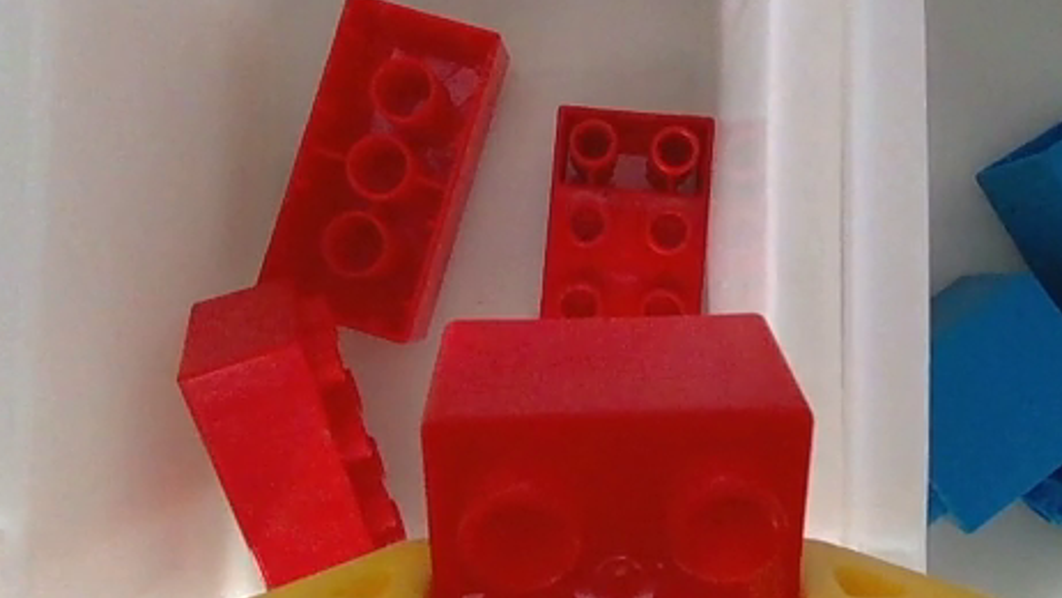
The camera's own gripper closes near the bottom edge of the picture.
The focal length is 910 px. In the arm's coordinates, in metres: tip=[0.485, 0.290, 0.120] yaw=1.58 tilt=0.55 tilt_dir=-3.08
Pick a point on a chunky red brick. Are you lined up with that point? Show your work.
Chunky red brick: at (617, 523)
Where the gripper would land: (613, 586)
Gap right in the picture ~ 0.000 m
Gap up in the picture ~ 0.010 m
Picture right, in the arm's axes = (cos(yaw), sin(yaw)) = (cos(1.58), sin(1.58)) = (-0.009, 1.000)
Picture up, in the arm's axes = (-sin(yaw), cos(yaw)) = (-1.000, -0.009)
Move = gap right * picture right + gap up * picture up = 0.000 * (-0.009, 1.000) + 0.010 * (-1.000, -0.009) = (-0.010, 0.000) m
Target = tip + move = (0.485, 0.290) + (-0.010, 0.000) = (0.475, 0.290) m
Distance to move = sqrt((-0.010)**2 + 0.000**2) = 0.010 m
Lined up (within 0.02 m)? 0.010 < 0.02, so yes
